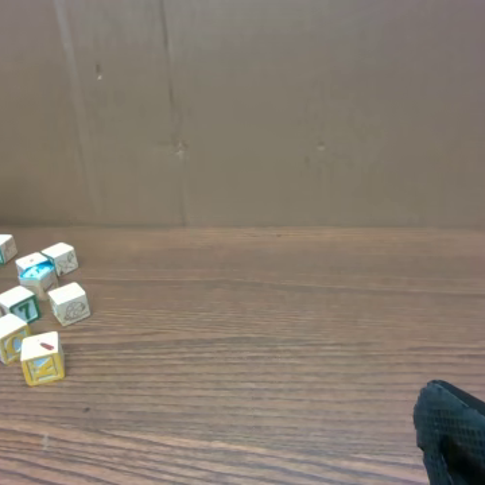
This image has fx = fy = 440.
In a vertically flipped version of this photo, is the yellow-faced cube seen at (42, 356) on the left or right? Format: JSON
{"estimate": "left"}
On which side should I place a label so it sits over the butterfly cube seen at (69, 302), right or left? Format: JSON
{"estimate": "left"}
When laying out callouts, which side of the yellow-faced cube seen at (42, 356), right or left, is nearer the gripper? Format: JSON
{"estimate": "right"}
